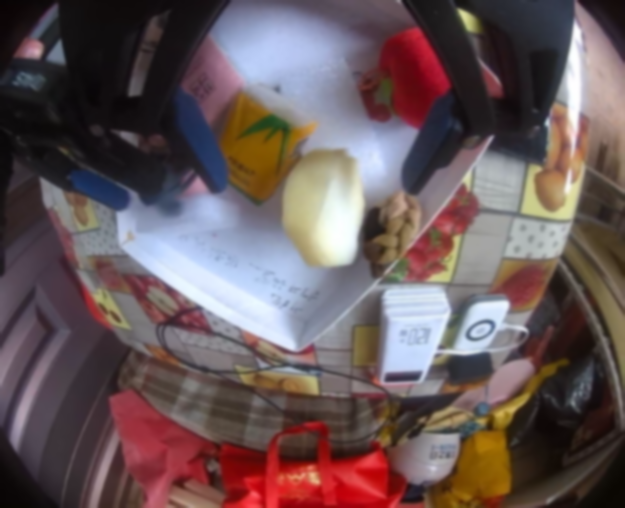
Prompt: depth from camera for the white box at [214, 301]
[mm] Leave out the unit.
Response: 238

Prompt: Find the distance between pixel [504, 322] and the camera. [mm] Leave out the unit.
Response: 231

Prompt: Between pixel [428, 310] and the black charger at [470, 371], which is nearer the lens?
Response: pixel [428, 310]

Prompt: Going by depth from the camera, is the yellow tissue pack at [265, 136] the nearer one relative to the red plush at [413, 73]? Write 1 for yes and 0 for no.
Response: 0

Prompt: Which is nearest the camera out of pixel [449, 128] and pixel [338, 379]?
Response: pixel [449, 128]

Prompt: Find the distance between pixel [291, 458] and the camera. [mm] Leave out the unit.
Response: 357

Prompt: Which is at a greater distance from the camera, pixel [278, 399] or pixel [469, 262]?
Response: pixel [278, 399]

